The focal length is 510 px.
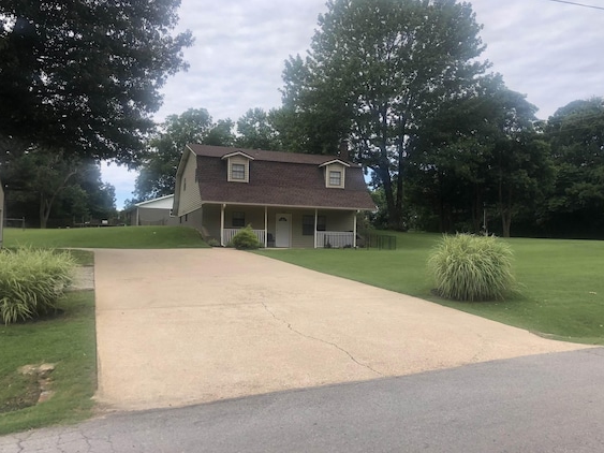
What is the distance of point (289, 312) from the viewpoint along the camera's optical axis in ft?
29.3

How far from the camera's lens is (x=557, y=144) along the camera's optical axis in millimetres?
53857

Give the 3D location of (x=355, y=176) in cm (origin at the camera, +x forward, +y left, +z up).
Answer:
(3203, -337, 312)

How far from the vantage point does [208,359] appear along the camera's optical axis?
6177 mm

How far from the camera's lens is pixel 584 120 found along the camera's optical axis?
168ft

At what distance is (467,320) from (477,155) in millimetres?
31001

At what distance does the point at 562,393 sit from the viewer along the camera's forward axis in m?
5.05

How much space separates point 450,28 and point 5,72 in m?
31.5

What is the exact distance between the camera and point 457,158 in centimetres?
3675

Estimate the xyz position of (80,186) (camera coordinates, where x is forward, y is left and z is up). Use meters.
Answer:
(73.38, 31.68, 5.75)

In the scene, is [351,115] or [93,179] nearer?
[351,115]

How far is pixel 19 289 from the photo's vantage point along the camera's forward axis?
25.7ft

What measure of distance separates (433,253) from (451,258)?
0.87 m

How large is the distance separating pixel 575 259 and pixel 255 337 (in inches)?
620

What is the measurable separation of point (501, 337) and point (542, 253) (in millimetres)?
15610

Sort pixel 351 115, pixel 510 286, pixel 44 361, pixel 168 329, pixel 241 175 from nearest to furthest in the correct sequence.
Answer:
1. pixel 44 361
2. pixel 168 329
3. pixel 510 286
4. pixel 241 175
5. pixel 351 115

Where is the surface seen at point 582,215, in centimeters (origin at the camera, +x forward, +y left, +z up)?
(5208, -2867, 114)

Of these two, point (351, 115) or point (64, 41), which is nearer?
point (64, 41)

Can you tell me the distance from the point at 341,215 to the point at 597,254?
1471 centimetres

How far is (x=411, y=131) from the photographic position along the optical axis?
130 ft

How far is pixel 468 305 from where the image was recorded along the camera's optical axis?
10253 mm

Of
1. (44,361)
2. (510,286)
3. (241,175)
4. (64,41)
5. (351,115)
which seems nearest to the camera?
(44,361)

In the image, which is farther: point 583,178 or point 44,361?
point 583,178
